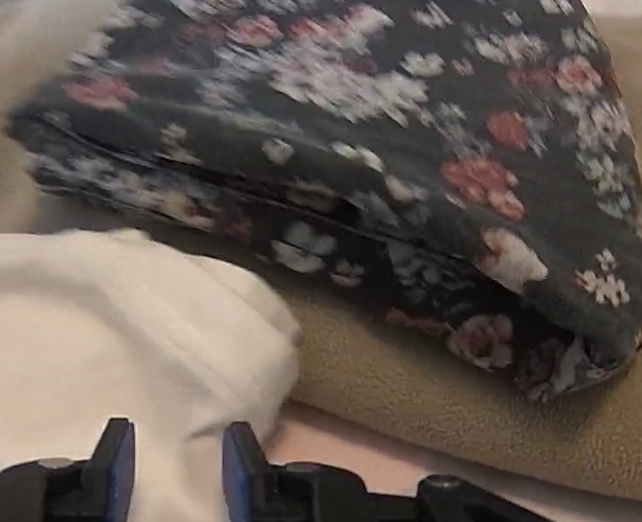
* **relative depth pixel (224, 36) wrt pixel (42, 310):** 0.08 meters
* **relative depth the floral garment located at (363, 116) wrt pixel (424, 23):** -0.05 meters
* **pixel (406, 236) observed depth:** 0.18 meters
